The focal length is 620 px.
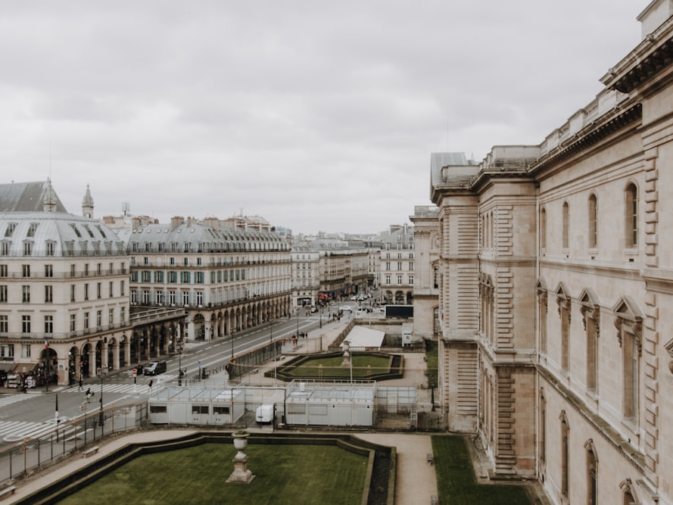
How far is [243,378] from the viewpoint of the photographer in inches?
2353

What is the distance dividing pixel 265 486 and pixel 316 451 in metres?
6.50

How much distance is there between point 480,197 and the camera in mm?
39156

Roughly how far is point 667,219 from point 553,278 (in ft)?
47.8

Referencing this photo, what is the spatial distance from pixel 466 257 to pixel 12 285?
47513 millimetres

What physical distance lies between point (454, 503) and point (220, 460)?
586 inches

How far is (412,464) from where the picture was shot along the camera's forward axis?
35.5 m

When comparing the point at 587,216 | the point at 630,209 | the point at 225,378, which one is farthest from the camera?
the point at 225,378

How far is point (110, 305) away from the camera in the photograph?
69270 millimetres

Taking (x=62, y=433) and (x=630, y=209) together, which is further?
(x=62, y=433)

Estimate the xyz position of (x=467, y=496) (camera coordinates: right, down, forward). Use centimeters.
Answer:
(642, 1194, 3029)

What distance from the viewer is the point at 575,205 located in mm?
25024

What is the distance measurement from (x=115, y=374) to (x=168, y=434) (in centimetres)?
2680

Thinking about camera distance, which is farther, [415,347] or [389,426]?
[415,347]

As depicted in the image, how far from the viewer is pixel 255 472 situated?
3502 centimetres

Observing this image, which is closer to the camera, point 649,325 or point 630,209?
point 649,325

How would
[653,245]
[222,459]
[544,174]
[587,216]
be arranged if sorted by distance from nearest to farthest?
[653,245]
[587,216]
[544,174]
[222,459]

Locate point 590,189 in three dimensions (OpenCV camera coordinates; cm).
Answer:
(954, -236, 2315)

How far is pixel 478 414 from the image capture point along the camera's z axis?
4034 centimetres

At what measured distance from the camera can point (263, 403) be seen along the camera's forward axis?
148ft

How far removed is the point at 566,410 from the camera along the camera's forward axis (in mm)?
25666

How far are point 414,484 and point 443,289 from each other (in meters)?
17.5

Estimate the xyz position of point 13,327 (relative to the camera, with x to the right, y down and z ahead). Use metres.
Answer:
(-32.66, 7.58, 63.00)
